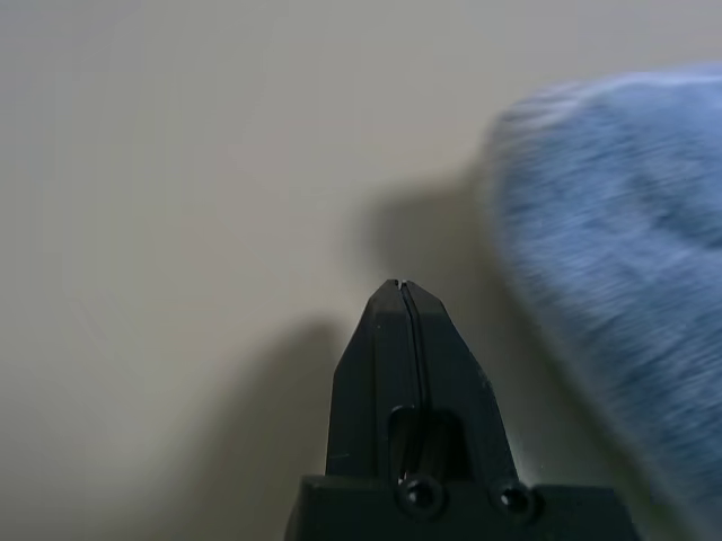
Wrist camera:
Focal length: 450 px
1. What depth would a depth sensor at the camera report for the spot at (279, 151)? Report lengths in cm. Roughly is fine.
18
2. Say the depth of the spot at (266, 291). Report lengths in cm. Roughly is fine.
16
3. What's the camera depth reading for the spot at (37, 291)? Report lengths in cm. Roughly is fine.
15
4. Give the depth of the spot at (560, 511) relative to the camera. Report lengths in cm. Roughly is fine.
6
